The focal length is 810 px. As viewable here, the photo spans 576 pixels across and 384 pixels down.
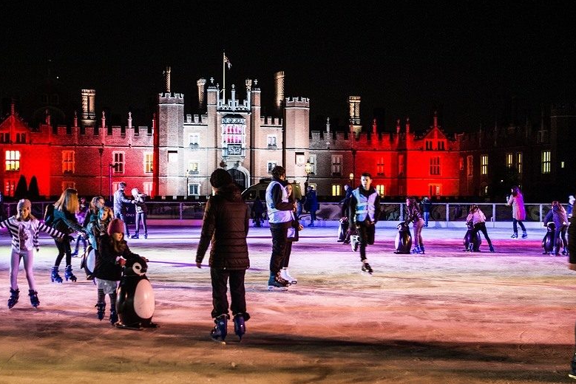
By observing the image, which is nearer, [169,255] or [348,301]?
[348,301]

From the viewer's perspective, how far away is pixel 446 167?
65.0m

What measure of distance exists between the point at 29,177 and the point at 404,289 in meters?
49.3

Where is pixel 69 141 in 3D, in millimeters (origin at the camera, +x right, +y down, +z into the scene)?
(-15851, -3670, 58333)

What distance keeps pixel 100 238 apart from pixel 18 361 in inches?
76.6

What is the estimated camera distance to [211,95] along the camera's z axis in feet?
197

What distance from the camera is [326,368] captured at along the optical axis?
6.19m

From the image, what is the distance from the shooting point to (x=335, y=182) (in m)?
63.2

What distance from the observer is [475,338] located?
24.6ft

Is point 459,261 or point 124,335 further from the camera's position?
point 459,261

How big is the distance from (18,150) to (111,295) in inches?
2013

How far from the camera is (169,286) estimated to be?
11.5 m

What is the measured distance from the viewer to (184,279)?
1250cm

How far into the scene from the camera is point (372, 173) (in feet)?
212

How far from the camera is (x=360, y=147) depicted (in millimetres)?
64283

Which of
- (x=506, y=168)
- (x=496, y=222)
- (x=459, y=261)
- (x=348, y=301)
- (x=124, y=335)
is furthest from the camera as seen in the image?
(x=506, y=168)

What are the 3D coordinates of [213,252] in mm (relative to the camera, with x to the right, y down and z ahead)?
(-670, 547, 7235)

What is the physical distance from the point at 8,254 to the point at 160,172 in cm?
4147

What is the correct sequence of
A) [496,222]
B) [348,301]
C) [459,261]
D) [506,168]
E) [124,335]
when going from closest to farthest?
[124,335] < [348,301] < [459,261] < [496,222] < [506,168]

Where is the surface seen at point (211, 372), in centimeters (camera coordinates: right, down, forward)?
(-58, 136, 602)

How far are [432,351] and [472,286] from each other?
510cm

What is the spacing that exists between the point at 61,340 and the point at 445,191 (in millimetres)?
59067

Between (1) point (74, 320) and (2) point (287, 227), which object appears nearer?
(1) point (74, 320)
